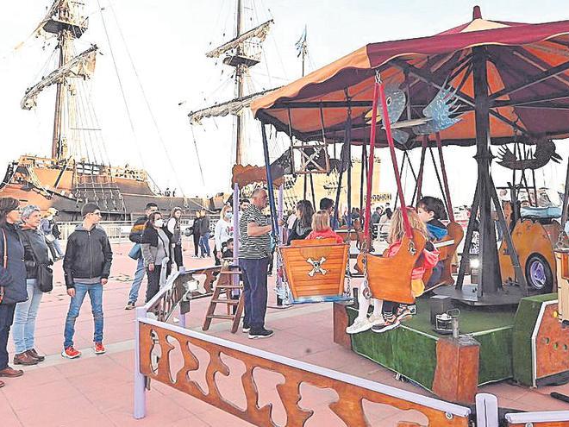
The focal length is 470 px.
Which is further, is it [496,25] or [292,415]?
[496,25]

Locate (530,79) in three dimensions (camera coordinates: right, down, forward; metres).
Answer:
(2.46, -1.34, 4.58)

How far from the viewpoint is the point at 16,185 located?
34.2 meters

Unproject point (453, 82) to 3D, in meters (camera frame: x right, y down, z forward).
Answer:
(2.60, -2.01, 7.10)

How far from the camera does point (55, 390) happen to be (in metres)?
4.37

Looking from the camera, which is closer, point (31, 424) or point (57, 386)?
point (31, 424)

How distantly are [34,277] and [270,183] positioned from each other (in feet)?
9.11

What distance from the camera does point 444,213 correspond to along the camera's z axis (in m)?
5.90

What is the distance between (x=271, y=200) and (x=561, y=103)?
4.79m

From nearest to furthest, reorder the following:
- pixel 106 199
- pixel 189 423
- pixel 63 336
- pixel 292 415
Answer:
pixel 292 415 → pixel 189 423 → pixel 63 336 → pixel 106 199

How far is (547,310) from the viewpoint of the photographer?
396 cm

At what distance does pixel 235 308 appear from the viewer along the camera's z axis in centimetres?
704

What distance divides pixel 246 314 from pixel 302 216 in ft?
5.23

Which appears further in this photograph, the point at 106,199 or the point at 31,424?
the point at 106,199

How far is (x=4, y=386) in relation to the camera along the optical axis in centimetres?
448

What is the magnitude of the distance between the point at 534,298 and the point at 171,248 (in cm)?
587

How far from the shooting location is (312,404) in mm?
3852

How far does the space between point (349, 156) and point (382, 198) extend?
51.0m

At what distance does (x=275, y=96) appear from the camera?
5192 mm

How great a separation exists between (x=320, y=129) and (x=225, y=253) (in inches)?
129

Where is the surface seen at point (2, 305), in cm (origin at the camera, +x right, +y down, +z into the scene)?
(-266, 87, 459)

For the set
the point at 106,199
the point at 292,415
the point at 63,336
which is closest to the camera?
the point at 292,415

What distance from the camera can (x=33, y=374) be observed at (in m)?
4.83
